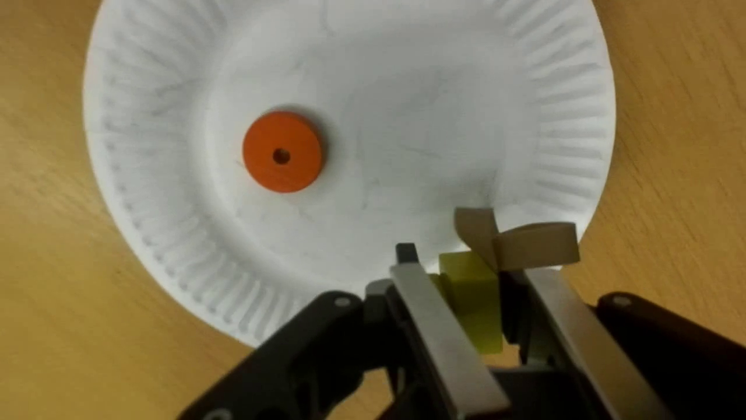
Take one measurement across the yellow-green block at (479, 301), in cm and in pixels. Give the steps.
Real size: about 3.1 cm
Edge pixels: (449, 253), (502, 336)
Size in the image = sqrt((502 - 449)^2 + (336 - 253)^2) = 98 px
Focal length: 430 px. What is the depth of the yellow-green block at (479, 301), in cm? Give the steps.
Distance = focal length * real size / size in the image = 430 * 3.1 / 98 = 13.6 cm
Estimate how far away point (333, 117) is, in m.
0.199
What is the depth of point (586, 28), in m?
0.171
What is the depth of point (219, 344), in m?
0.253
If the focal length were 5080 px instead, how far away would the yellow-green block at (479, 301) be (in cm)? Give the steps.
Distance = focal length * real size / size in the image = 5080 * 3.1 / 98 = 160.7 cm
